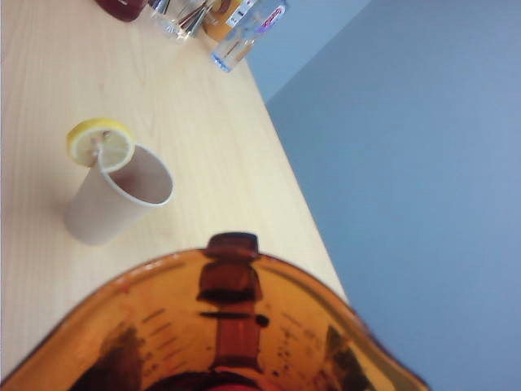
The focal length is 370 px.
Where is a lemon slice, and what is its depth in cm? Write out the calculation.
Position in the image: (106, 136)
Edge pixels: (95, 163), (107, 118)
Size in the image = sqrt((107 - 95)^2 + (163 - 118)^2) = 47 px
Physical size ≈ 4.1 cm
Distance from the camera = focal length * physical size / size in the image = 370 * 4.1 / 47 = 32.3 cm
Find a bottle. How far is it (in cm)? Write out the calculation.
Position in the image: (264, 14)
Edge pixels: (239, 21), (258, 39)
Size in the image = sqrt((258 - 239)^2 + (39 - 21)^2) = 26 px
Physical size ≈ 6.1 cm
Distance from the camera = focal length * physical size / size in the image = 370 * 6.1 / 26 = 86.8 cm
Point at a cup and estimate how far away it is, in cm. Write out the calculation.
Position in the image: (111, 201)
Edge pixels: (65, 223), (160, 161)
Size in the image = sqrt((160 - 65)^2 + (223 - 161)^2) = 113 px
Physical size ≈ 10.9 cm
Distance from the camera = focal length * physical size / size in the image = 370 * 10.9 / 113 = 35.7 cm
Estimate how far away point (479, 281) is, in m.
1.43
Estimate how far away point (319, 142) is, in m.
2.26
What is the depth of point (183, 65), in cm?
76.3
